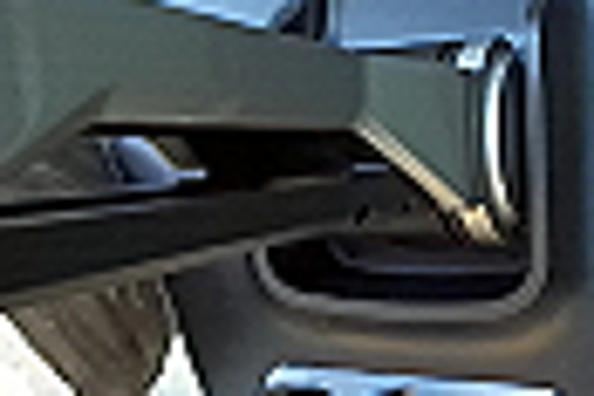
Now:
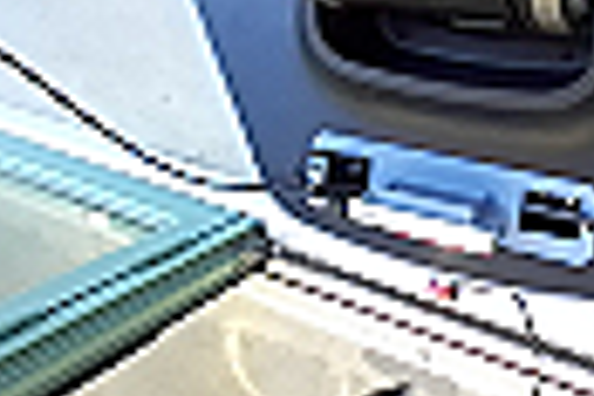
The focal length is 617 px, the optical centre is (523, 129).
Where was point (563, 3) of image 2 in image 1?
[493, 218]
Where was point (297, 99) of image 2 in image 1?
[251, 336]
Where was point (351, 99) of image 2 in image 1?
[306, 328]
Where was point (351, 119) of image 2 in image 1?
[307, 349]
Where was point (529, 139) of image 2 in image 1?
[485, 349]
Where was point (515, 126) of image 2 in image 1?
[470, 337]
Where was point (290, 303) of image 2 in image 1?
out of view
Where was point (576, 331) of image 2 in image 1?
out of view
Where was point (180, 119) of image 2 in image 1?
hidden
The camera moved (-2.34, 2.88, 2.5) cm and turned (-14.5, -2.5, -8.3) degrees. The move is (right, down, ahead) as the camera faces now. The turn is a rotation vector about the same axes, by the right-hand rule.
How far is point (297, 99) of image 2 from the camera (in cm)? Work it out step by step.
In image 1: (251, 336)
Lens distortion: small
Without the rotation = (251, 336) rotated by (14.5, 2.5, 8.3) degrees = (279, 135)
Disparity in y = 135 − 99 = 36 px
Pixels from centre = 135 − 129 = 6 px
Depth = (focal length × move down − pixels from centre × move ahead) / disparity = (617 × 2.88 − 6 × 2.5) / 36 = (1776.96 − 15) / 36 = 1761.96 / 36 = 48.9 cm
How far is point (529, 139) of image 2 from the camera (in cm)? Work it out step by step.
In image 1: (485, 349)
Lens distortion: small
Without the rotation = (485, 349) rotated by (14.5, 2.5, 8.3) degrees = (495, 179)
Disparity in y = 179 − 139 = 40 px
Pixels from centre = 179 − 129 = 50 px
Depth = (focal length × move down − pixels from centre × move ahead) / disparity = (617 × 2.88 − 50 × 2.5) / 40 = (1776.96 − 125) / 40 = 1651.96 / 40 = 41.3 cm
